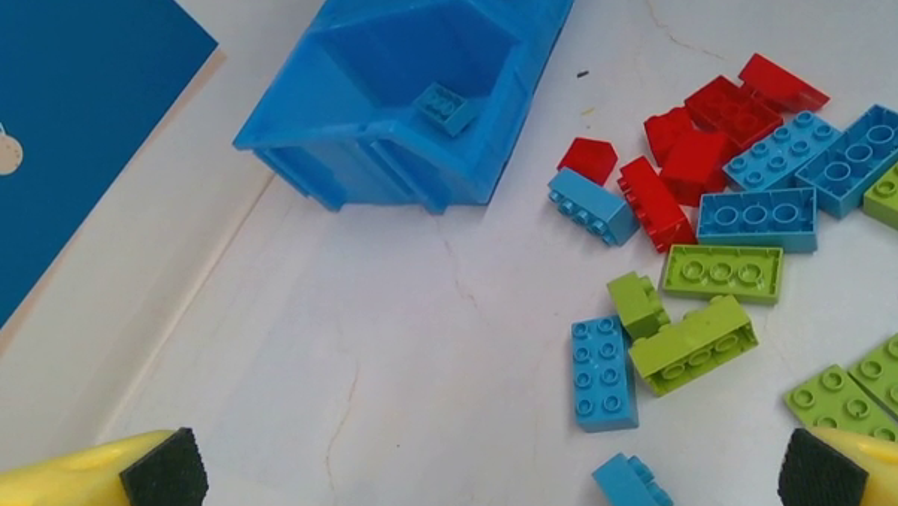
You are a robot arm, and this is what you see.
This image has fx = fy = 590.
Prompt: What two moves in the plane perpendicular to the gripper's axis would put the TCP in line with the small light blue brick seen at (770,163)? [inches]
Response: right 6.9 inches and down 1.5 inches

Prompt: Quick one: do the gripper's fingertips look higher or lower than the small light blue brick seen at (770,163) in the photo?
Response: lower

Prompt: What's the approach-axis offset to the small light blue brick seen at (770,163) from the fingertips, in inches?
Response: roughly 10.7 inches

